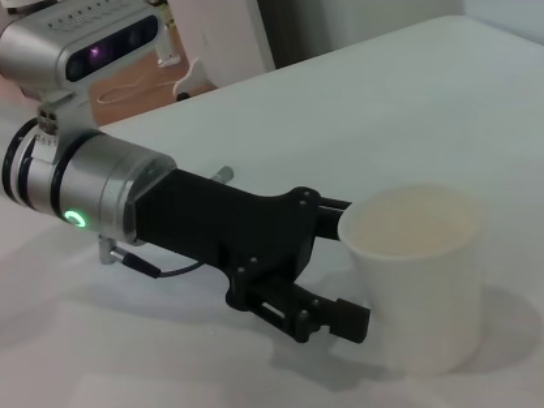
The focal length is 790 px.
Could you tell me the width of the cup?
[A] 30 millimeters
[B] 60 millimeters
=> B
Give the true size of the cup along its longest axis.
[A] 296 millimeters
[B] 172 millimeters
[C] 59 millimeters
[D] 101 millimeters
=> D
